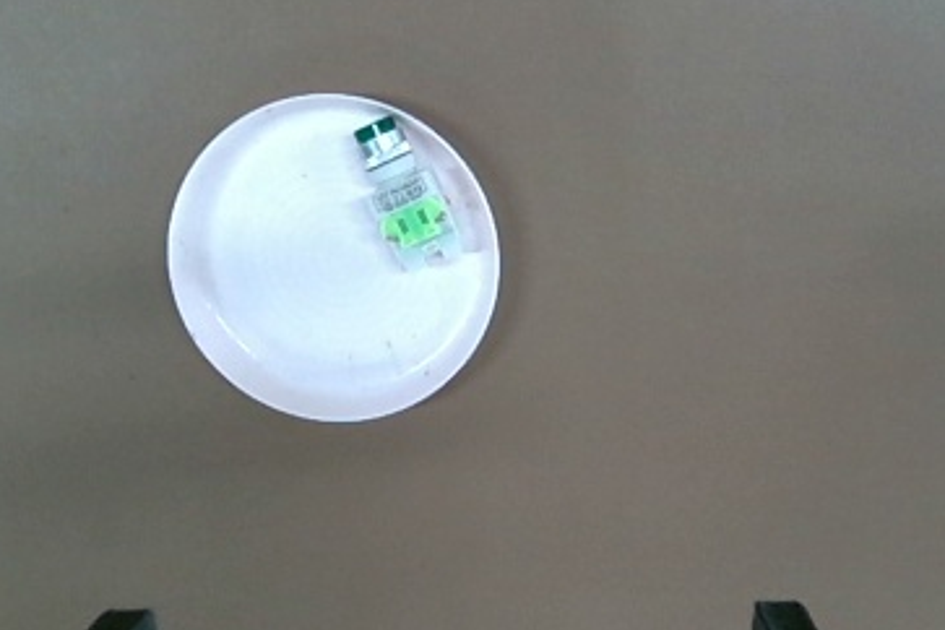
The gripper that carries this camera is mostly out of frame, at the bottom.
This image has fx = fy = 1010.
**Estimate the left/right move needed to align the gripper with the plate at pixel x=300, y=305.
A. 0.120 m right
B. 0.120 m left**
B

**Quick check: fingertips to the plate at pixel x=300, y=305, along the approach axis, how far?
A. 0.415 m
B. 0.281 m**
A

